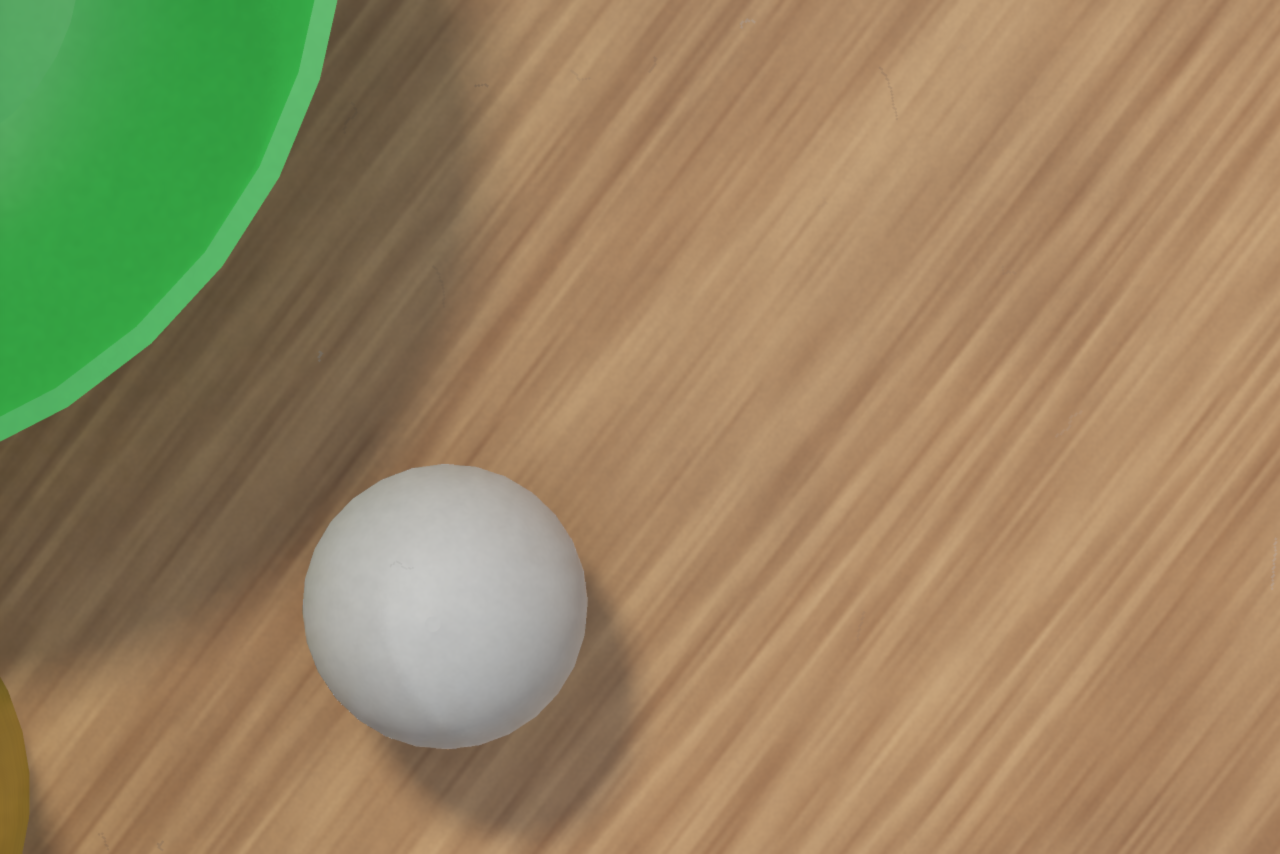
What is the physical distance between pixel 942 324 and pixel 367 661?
108 mm

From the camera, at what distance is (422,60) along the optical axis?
0.347 m

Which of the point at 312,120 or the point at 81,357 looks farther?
the point at 312,120

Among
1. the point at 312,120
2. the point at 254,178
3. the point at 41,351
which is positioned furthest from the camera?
the point at 312,120

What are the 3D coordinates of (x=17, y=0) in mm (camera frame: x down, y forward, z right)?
(-67, 342, -98)

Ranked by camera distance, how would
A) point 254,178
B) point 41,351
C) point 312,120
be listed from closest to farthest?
point 254,178 < point 41,351 < point 312,120

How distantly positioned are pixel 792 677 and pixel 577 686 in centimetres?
3.5

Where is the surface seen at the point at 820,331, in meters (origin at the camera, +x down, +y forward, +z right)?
(-0.015, 0.349, 0.029)

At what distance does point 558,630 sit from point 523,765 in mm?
43

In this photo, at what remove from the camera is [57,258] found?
1.089 ft

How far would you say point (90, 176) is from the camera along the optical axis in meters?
0.338

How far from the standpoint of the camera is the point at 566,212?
1.141ft

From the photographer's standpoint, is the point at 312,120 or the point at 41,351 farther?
the point at 312,120

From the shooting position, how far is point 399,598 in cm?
30.8

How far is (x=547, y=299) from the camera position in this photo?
0.348 meters

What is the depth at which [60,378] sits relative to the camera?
300 mm

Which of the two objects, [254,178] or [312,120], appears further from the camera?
[312,120]

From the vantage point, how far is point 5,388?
0.310m

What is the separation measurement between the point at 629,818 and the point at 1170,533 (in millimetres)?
99

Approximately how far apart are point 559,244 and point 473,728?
8.0 cm

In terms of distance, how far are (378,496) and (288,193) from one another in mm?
58

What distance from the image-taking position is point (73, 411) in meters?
0.349

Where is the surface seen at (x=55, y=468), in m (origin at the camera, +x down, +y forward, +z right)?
(0.007, 0.349, -0.094)
